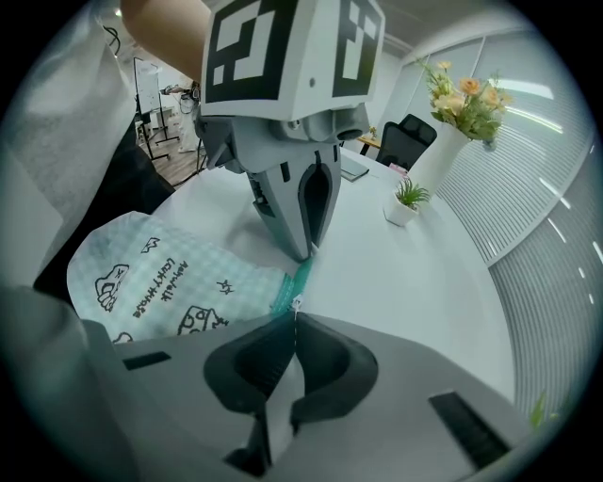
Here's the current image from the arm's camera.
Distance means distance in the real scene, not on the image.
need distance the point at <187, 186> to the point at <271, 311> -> 255 mm
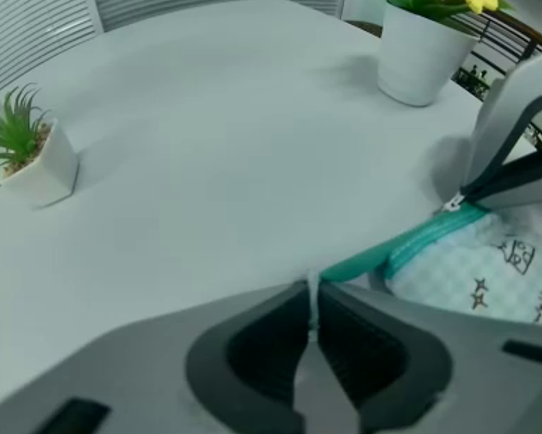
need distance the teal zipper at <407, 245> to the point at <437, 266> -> 19 mm
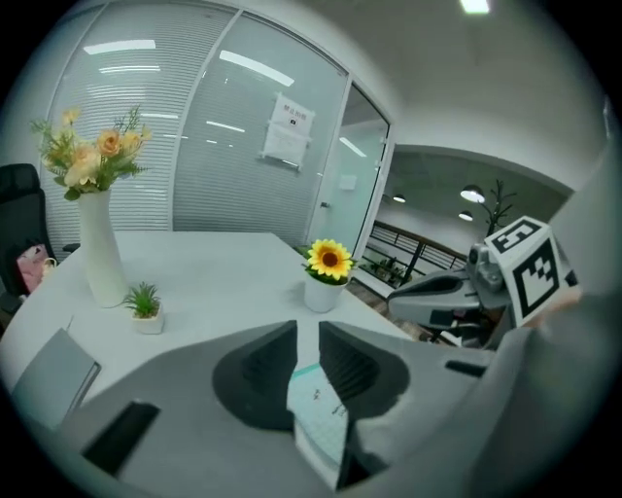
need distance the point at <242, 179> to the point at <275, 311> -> 890 mm
